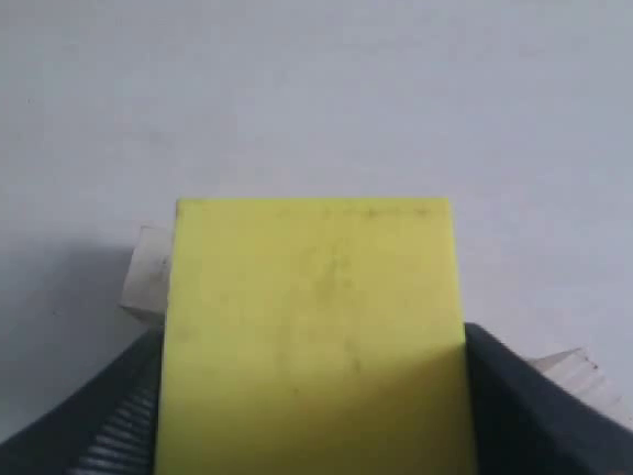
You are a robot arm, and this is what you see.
Q1. Is the spot at pixel (30,470) at less than 8 cm from the camera?
A1. yes

Q2. Pick the nearer of the spot at pixel (62,288) and the spot at pixel (590,448).
A2. the spot at pixel (590,448)

Q3. Does the spot at pixel (110,327) fall at a range of less than 10 cm from the camera?
A3. no

